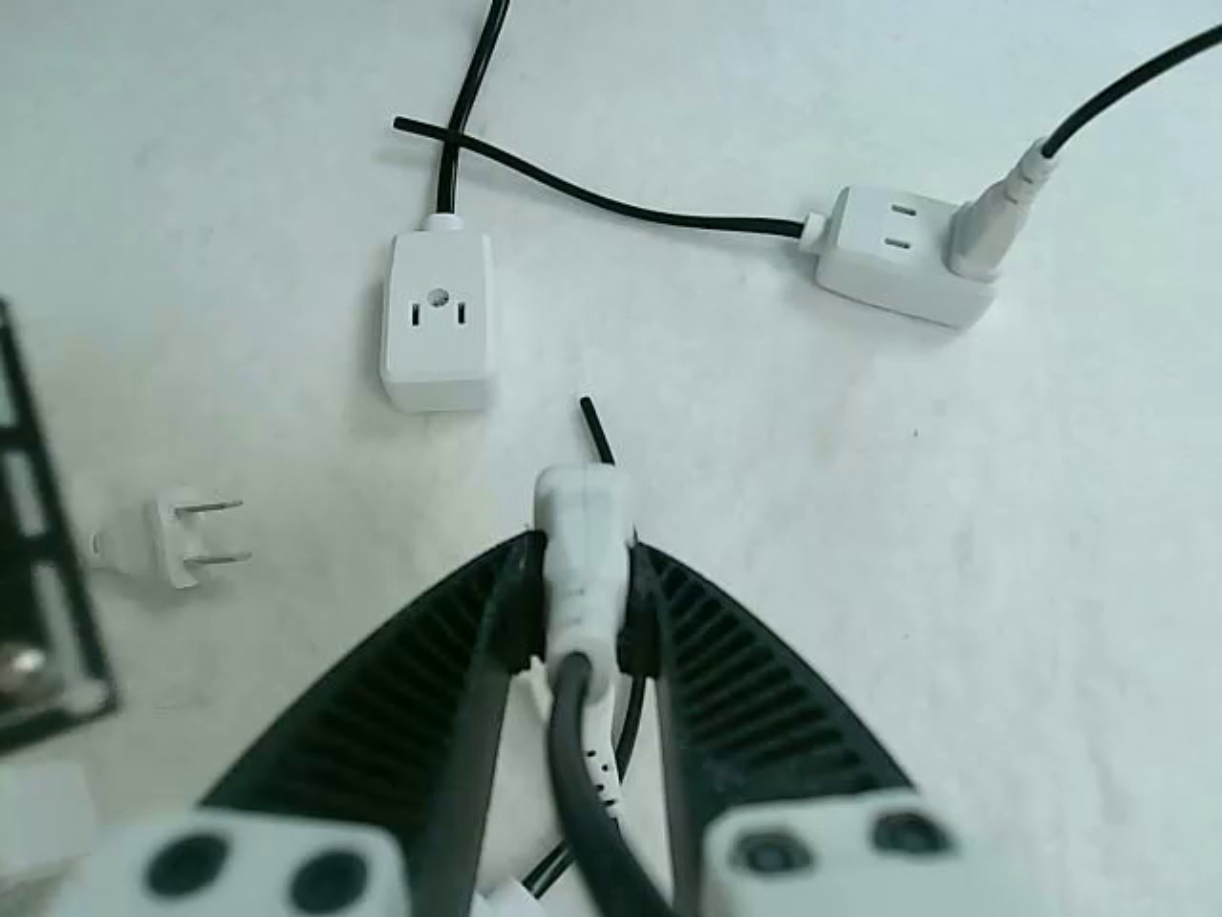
- If depth keying removed only the more distant of the unoccupied white outlet and the white plug, would the white plug stay in the picture?
- yes
- In a depth map from this camera where larger values mean farther, would the white plug have a smaller value than the unoccupied white outlet?
- yes
- If you rotated this photo by 180 degrees, would the white plug be the higher of the two, compared with the unoccupied white outlet?
- yes
- If you slide a card upward over the picture from the bottom, which of the unoccupied white outlet or the white plug disappears sooner?
- the white plug
